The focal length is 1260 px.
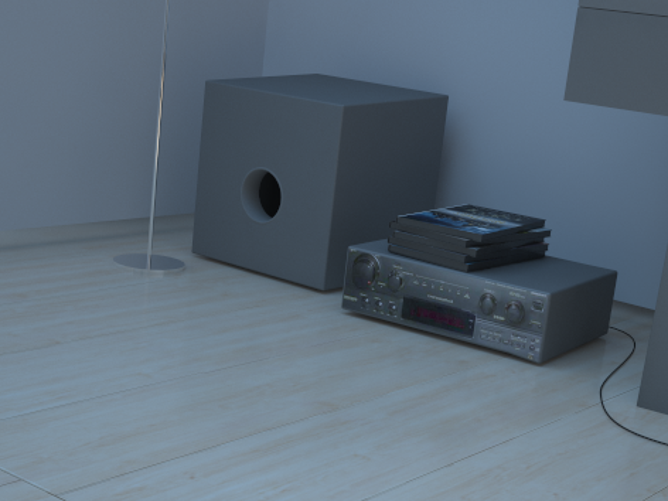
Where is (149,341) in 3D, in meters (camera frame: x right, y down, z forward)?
(-0.33, 0.16, 2.22)

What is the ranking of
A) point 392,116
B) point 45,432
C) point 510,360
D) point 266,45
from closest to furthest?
point 45,432 < point 510,360 < point 392,116 < point 266,45

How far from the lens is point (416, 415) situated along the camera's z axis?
6.50 ft

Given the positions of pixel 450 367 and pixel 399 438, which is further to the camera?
pixel 450 367

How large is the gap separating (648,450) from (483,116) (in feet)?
4.00

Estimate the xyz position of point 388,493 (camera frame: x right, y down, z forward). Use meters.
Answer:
(0.07, 0.32, 1.65)

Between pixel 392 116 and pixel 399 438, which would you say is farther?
pixel 392 116

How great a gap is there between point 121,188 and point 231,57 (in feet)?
1.57

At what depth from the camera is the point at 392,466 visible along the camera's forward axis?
1.75 m

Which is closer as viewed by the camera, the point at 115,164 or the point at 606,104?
the point at 606,104

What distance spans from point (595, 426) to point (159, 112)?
122 cm

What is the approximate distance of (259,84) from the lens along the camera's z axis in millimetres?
2871

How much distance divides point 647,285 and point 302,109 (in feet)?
2.78

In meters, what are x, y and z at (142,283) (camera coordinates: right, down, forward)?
(-0.40, 0.07, 2.64)

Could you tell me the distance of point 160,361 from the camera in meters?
2.12

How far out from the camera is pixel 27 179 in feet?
9.30

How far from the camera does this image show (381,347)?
2350 millimetres

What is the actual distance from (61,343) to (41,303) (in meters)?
0.26

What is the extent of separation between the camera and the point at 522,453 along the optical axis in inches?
73.1

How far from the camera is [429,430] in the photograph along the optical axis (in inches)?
75.3

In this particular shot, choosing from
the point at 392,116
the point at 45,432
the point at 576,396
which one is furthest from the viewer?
the point at 392,116

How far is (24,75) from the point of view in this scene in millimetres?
2774

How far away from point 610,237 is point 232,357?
102 cm
